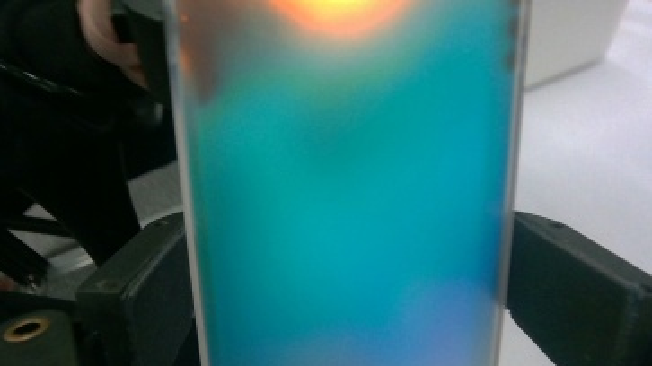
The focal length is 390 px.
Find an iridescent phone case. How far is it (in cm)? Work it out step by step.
Position in the image: (349, 223)
Edge pixels: (187, 215), (511, 215)
Span in pixels = 511 - 187 = 324 px
Actual span ≈ 6.6 cm
Distance = focal length * actual span / span in pixels = 390 * 6.6 / 324 = 7.9 cm
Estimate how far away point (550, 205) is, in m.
0.265
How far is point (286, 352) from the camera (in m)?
0.077
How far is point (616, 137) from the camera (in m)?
0.291
